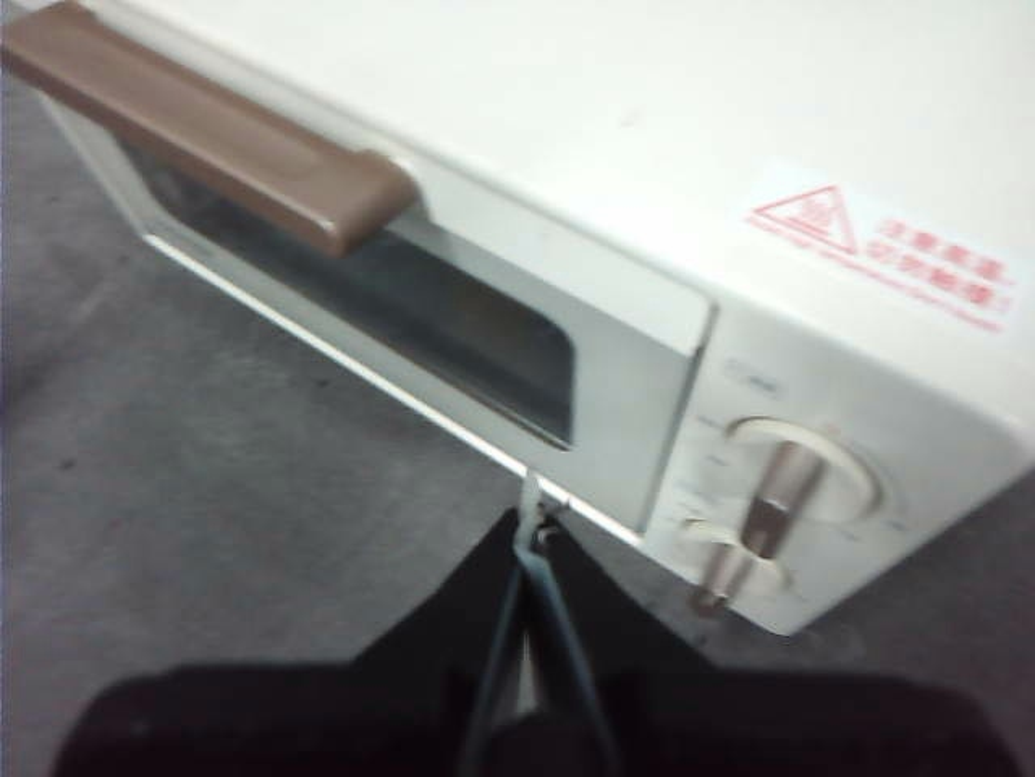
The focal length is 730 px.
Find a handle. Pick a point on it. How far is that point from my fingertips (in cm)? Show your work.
Where the fingertips would meet: at (529, 527), depth: about 13.4 cm
Handle: at (332, 195), depth: about 17.1 cm
Ahead = object depth - fingertip depth = 17.1 - 13.4 = 3.7 cm
Right of the fingertips: about -4.6 cm
Down from the fingertips: about -7.1 cm
Straight-line distance = sqrt(ahead^2 + right^2 + down^2) = sqrt(3.7^2 + (-4.6)^2 + (-7.1)^2) = 9.2 cm
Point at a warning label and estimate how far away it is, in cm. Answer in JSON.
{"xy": [950, 274], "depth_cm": 14.0}
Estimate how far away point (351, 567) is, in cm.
31.7
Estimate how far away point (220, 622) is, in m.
0.307
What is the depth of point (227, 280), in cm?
35.2
